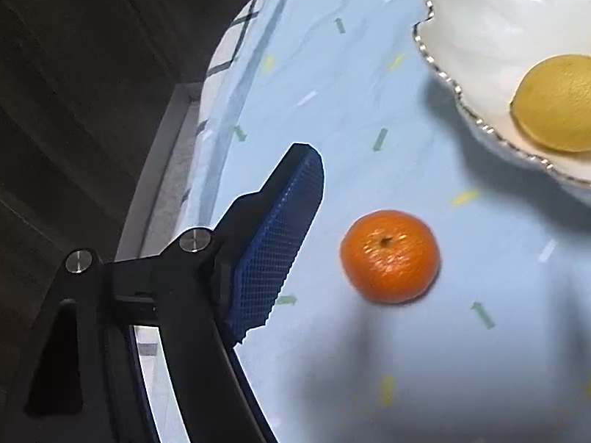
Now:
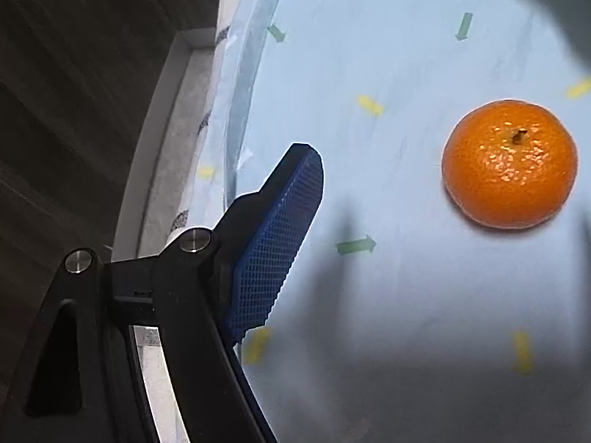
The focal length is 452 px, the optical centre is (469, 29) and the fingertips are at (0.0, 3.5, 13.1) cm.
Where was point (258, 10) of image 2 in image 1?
[227, 112]
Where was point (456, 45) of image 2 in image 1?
[370, 156]
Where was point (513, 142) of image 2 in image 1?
[381, 244]
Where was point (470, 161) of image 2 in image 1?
[352, 254]
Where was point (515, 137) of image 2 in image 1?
[383, 242]
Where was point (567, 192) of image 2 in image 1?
[426, 281]
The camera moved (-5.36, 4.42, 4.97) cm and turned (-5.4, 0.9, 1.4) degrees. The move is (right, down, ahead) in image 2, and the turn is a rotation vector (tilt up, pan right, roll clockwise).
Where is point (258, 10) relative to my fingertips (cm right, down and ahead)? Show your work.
In image 1: (227, 112)
Lens distortion: too large to triangulate
Depth ≈ 21.7 cm
Right of the camera ≈ -11.0 cm
Down from the camera ≈ -1.0 cm
From the fingertips = (right, down, depth) - fingertips = (-11.0, -1.0, 21.7) - (0.0, 3.5, 13.1) = (-11.0, -4.5, 8.6) cm
Would the fingertips close on that exact spot? no
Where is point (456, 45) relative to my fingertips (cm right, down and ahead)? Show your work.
In image 1: (370, 156)
Lens distortion: small
Corrected for the turn = (370, 156) rotated by (5.4, -0.9, -1.4) degrees = (367, 114)
Parallax in x = 367 - 456 = -89 px
Pixels from centre = 367 - 469 = -102 px
Depth = (focal length * move right - pixels from centre * move ahead) / parallax = (452 * (-5.36) - (-102) * 4.97) / (-89) = (-2422.72 - (-506.94)) / (-89) = -1915.78 / (-89) = 21.5 cm
Right of the camera = (x - centre x) * depth / focal length = (456 - 469) * 21.5 / 452 = -0.6 cm
Down from the camera = (y - centre y) * depth / focal length = (45 - 29) * 21.5 / 452 = 0.8 cm
From the fingertips = (right, down, depth) - fingertips = (-0.6, 0.8, 21.5) - (0.0, 3.5, 13.1) = (-0.6, -2.7, 8.4) cm
Would the fingertips close on that exact spot? no
